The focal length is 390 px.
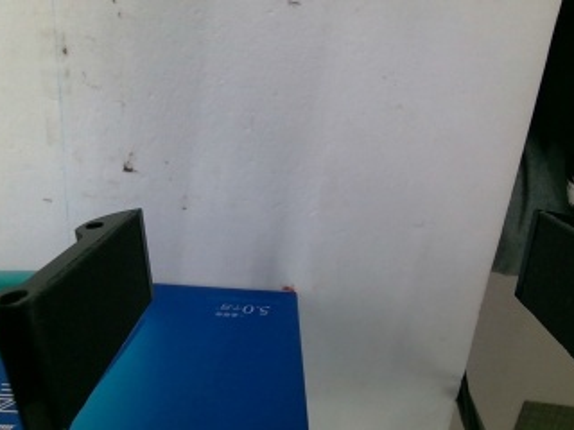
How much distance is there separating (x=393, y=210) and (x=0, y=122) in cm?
25.7

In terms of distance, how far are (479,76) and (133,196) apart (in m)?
0.24

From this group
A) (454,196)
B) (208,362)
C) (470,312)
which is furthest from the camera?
(470,312)

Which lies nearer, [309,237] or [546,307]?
[546,307]

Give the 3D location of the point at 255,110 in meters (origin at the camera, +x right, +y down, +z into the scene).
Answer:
(-0.020, -0.066, 0.246)

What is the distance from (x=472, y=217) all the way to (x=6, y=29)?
0.32m

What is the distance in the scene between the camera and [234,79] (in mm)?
241

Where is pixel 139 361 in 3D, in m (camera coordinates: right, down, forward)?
(-0.074, 0.074, 0.198)

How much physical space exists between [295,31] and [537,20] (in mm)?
151

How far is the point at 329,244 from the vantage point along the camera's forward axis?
0.896 feet

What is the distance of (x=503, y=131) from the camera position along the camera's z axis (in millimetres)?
254

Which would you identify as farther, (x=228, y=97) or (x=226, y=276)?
(x=226, y=276)

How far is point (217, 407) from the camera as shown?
172 mm

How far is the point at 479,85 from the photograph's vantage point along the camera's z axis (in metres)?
0.24

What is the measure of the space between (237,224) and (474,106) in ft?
0.57

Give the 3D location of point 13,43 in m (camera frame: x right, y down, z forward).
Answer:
(-0.161, -0.101, 0.232)

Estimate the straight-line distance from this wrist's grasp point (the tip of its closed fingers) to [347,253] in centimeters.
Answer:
16.6

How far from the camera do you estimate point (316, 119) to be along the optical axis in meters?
0.25

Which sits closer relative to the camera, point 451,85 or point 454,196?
point 451,85

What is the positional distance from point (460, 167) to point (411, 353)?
5.85 inches

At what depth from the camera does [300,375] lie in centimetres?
19.5

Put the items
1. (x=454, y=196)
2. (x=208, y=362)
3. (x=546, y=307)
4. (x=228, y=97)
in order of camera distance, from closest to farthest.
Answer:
(x=546, y=307) → (x=208, y=362) → (x=228, y=97) → (x=454, y=196)

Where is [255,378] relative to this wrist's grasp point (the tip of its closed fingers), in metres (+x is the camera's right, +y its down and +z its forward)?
(-0.029, 0.073, 0.077)

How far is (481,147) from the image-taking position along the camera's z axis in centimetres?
25.7

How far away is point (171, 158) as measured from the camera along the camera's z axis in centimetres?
25.3

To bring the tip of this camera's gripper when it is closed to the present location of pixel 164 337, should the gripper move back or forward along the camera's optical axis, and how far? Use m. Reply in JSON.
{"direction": "forward", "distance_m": 0.104}

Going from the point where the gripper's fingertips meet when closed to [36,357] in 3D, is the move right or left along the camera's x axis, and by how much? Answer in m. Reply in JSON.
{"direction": "left", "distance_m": 0.052}
